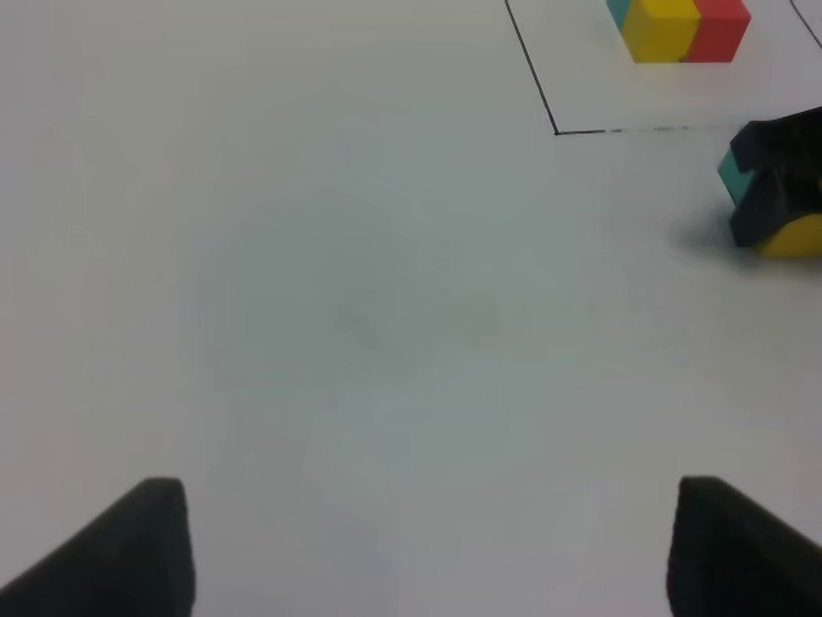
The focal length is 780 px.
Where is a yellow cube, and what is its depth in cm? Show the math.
Location: (660, 26)
Edges: (622, 31), (696, 31)
Size in the image = 696 - 622 = 74 px
True size ≈ 5.3 cm
Distance = focal length × true size / size in the image = 780 × 5.3 / 74 = 55.9 cm
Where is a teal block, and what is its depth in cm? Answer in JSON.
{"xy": [737, 180], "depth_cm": 45.6}
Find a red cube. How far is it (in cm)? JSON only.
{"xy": [726, 18], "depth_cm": 55.1}
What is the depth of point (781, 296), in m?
0.45
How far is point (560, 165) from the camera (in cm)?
50.4
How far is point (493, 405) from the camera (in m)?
0.39
